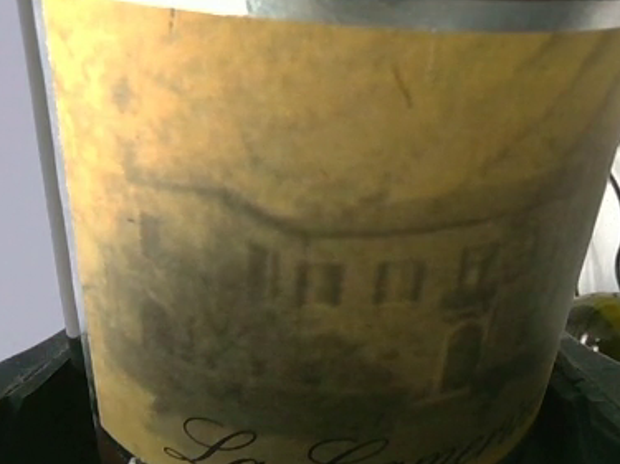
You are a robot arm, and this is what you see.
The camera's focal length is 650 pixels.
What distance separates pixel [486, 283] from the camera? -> 65 mm
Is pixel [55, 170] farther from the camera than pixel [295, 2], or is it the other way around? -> pixel [55, 170]
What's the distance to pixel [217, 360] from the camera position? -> 67 mm
